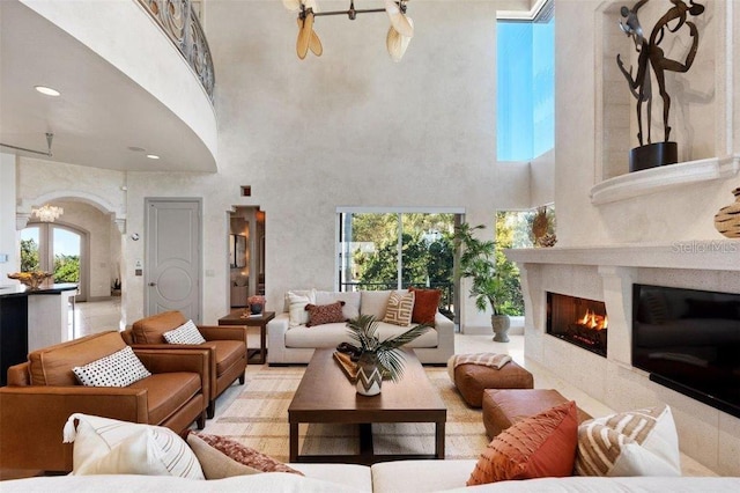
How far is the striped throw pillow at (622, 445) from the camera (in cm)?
115.3
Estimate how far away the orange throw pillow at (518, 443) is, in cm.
120.6
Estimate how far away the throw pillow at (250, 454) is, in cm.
120.9
